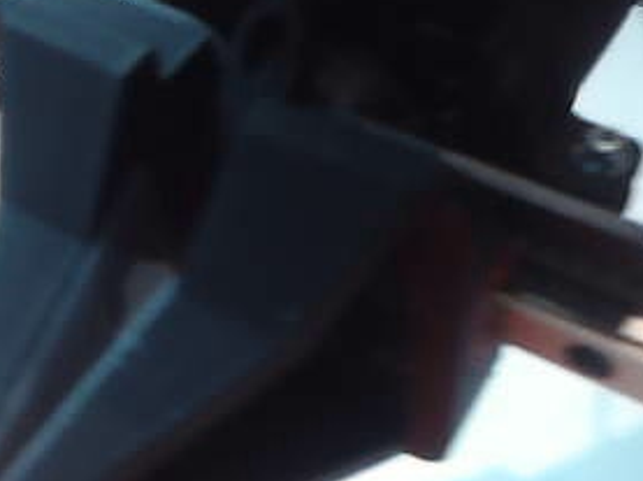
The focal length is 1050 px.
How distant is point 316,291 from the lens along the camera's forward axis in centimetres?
12.2

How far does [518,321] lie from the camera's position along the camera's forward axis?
0.142m

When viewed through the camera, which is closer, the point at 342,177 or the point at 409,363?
the point at 342,177

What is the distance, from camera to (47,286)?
130mm

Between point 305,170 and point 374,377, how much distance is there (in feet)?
0.137

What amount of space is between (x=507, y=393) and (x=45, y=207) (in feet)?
1.337

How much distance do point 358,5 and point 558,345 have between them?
5.3cm

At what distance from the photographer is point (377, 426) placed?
156mm

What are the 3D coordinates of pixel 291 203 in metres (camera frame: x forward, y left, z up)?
(0.123, 0.004, 0.004)

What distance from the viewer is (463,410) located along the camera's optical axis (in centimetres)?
15.1

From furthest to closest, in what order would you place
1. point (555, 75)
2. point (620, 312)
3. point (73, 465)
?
point (555, 75) → point (620, 312) → point (73, 465)

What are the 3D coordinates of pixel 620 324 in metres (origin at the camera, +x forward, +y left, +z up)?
(0.138, -0.038, -0.011)

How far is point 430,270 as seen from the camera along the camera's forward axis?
0.132 meters

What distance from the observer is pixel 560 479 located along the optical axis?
1.519 ft

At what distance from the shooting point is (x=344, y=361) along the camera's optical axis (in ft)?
0.499

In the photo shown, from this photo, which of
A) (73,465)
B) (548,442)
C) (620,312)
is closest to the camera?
(73,465)

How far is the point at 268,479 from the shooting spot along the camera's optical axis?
147mm

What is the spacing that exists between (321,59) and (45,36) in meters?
0.037

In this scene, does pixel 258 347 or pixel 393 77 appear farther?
pixel 393 77

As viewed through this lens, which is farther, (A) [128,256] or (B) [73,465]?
(A) [128,256]

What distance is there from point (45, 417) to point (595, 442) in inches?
15.76

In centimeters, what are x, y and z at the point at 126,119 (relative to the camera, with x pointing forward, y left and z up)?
(13.1, 2.4, 1.5)

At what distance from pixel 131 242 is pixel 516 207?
0.050 metres
